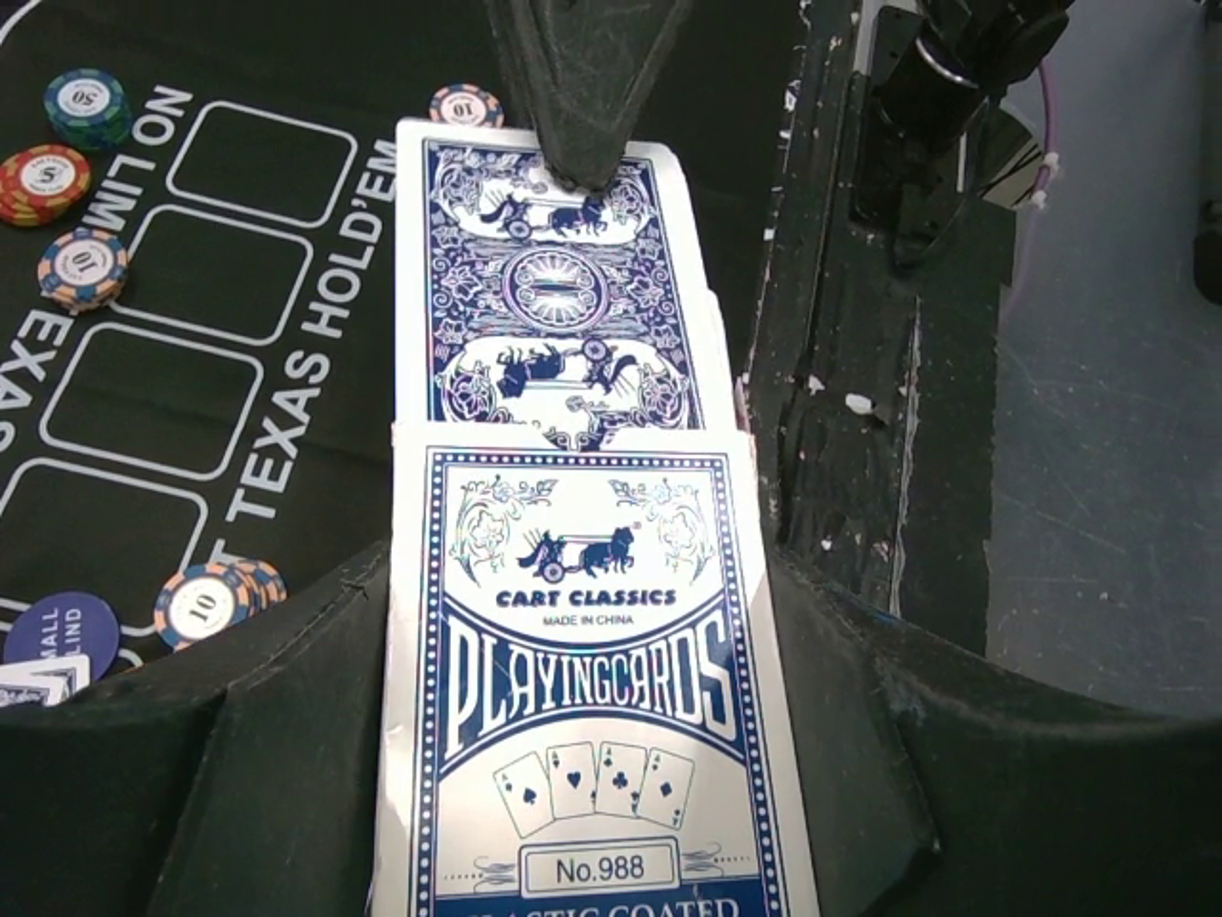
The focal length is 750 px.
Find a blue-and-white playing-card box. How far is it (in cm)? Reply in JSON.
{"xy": [587, 744], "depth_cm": 11.5}
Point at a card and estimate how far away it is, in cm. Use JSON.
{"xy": [621, 763], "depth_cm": 11.4}
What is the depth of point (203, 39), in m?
0.46
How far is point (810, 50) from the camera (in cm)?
53.7
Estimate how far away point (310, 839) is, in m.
0.10
